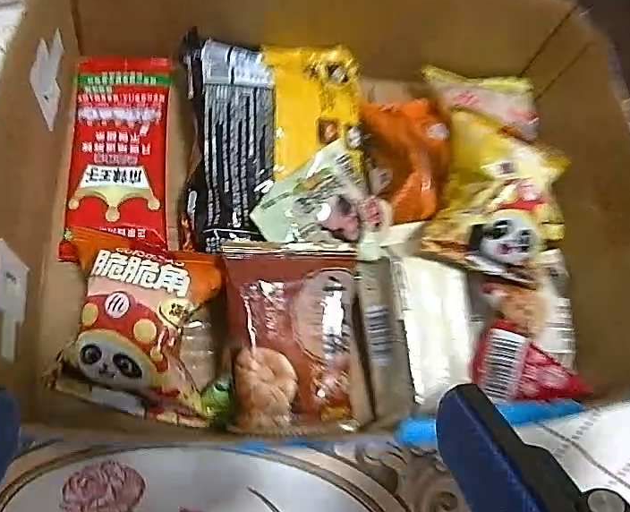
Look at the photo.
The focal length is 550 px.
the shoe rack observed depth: Shoe rack not visible
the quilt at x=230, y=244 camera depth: No quilt in view
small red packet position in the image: x=525, y=367
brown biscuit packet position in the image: x=293, y=332
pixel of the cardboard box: x=5, y=198
